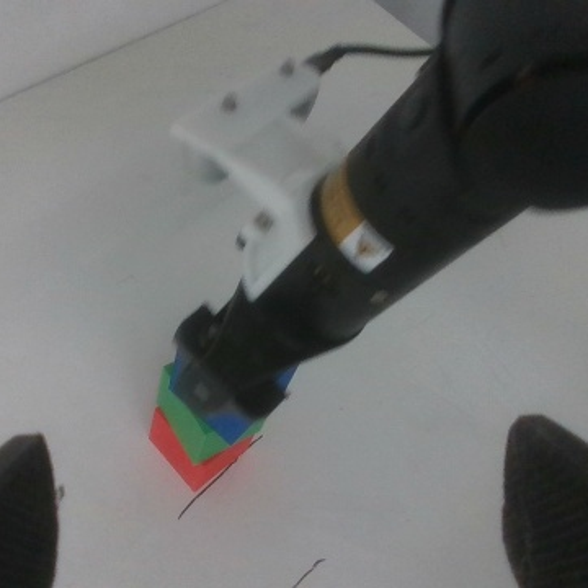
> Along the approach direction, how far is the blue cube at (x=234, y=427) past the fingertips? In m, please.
about 0.271 meters
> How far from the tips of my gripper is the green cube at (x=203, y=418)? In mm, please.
about 310 millimeters
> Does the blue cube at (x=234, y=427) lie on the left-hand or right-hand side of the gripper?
left
